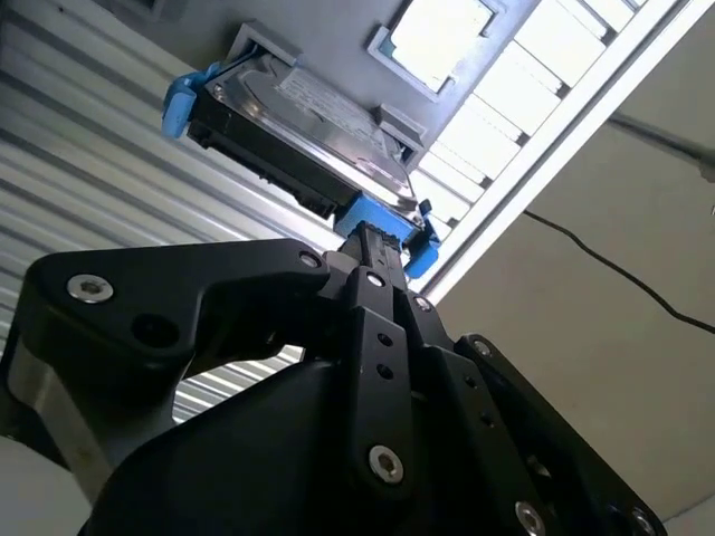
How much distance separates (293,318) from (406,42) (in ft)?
0.72

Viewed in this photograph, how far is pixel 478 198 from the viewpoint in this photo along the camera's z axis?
34.1 centimetres

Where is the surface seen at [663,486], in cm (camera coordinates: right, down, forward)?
(129.0, 92.5, 183.6)

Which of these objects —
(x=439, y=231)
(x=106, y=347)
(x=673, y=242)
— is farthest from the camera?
(x=673, y=242)

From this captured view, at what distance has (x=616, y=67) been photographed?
291 mm

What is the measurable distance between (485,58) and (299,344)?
24.4 cm

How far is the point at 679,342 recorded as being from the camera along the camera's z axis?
138.0cm

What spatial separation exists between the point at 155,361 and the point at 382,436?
0.04 meters

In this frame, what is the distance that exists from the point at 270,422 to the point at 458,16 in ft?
0.86

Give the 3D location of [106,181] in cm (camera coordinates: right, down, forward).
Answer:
(-18.6, -6.3, 32.8)

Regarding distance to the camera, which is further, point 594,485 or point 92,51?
point 92,51

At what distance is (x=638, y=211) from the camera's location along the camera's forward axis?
1130 mm

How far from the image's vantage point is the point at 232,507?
0.186 ft

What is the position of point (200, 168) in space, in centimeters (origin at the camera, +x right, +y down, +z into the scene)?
(-11.4, -7.2, 32.4)

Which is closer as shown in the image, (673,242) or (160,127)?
(160,127)

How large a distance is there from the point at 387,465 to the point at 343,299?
0.05 m

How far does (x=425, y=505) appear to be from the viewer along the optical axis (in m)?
0.07

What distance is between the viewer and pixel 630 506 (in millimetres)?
82

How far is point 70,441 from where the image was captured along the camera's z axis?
66mm

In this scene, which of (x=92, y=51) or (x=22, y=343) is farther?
(x=92, y=51)

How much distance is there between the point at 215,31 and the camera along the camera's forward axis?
0.895 ft

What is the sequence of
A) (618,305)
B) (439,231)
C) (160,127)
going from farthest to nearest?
1. (618,305)
2. (439,231)
3. (160,127)
